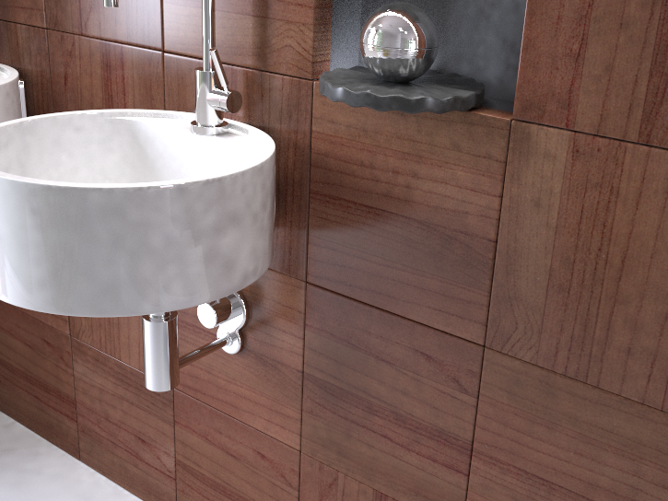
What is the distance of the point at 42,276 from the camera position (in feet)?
3.28

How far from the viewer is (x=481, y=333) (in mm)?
1112

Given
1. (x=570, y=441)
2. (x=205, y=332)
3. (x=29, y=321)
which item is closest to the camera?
(x=570, y=441)

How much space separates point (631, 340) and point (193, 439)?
3.00 feet

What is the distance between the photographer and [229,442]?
5.00ft

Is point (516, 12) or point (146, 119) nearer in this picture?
point (516, 12)

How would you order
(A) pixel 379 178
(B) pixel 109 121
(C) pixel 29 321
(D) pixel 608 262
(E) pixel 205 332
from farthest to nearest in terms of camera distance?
(C) pixel 29 321
(E) pixel 205 332
(B) pixel 109 121
(A) pixel 379 178
(D) pixel 608 262

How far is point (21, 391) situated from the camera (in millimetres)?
1960

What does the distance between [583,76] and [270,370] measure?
74 cm

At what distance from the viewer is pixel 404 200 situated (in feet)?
3.71

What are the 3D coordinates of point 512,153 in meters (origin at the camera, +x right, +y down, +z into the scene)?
(0.22, -0.12, 1.01)

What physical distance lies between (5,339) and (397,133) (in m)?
1.24

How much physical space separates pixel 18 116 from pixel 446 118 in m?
0.88

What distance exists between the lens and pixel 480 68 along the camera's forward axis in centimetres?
113

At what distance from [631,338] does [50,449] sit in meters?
1.42

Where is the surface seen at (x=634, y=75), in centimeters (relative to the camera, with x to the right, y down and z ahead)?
(33, -19, 89)

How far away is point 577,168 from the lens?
0.96m

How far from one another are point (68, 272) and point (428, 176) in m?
0.47

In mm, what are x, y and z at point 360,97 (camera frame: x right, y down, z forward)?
(33, -188, 996)

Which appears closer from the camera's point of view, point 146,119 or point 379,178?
point 379,178

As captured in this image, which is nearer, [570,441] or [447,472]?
[570,441]

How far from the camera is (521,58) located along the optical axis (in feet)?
3.17

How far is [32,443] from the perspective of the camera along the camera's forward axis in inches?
76.3
